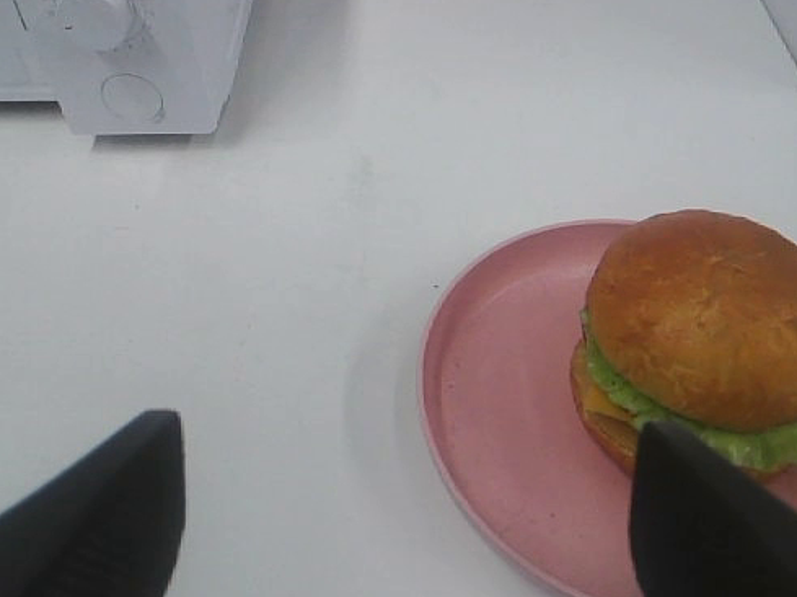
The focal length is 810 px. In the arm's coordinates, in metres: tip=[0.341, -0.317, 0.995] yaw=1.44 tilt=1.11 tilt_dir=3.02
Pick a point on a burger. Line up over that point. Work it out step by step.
Burger: pixel (713, 327)
Where the gripper would land: below the picture
Error right in the picture ≈ 0.118 m
Error up in the picture ≈ 0.139 m
Picture right, in the arm's axes = (cos(yaw), sin(yaw)) = (cos(1.44), sin(1.44)) = (0.130, 0.991)
Picture up, in the arm's axes = (-sin(yaw), cos(yaw)) = (-0.991, 0.130)
Move = error right × picture right + error up × picture up = 0.118 × (0.130, 0.991) + 0.139 × (-0.991, 0.130) = (-0.122, 0.135) m
Target = tip + move = (0.341, -0.317) + (-0.122, 0.135) = (0.219, -0.182) m
Distance to move = √((-0.122)² + 0.135²) = 0.182 m
Lined up before moving (within 0.02 m)? 0.182 ≥ 0.02, so no
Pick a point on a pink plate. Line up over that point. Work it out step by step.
Pink plate: pixel (512, 406)
Where the gripper would land: below the picture
Error right in the picture ≈ 0.050 m
Error up in the picture ≈ 0.157 m
Picture right, in the arm's axes = (cos(yaw), sin(yaw)) = (cos(1.44), sin(1.44)) = (0.130, 0.991)
Picture up, in the arm's axes = (-sin(yaw), cos(yaw)) = (-0.991, 0.130)
Move = error right × picture right + error up × picture up = 0.050 × (0.130, 0.991) + 0.157 × (-0.991, 0.130) = (-0.149, 0.070) m
Target = tip + move = (0.341, -0.317) + (-0.149, 0.070) = (0.192, -0.247) m
Distance to move = √((-0.149)² + 0.070²) = 0.165 m
Lined up before moving (within 0.02 m)? 0.165 ≥ 0.02, so no
